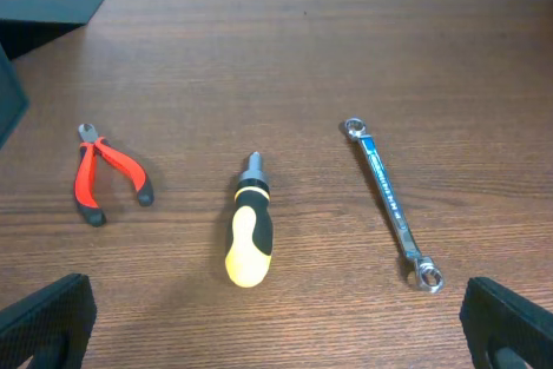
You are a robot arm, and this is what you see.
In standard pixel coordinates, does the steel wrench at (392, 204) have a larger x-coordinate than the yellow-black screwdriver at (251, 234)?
yes
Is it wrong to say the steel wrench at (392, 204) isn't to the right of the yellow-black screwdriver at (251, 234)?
yes
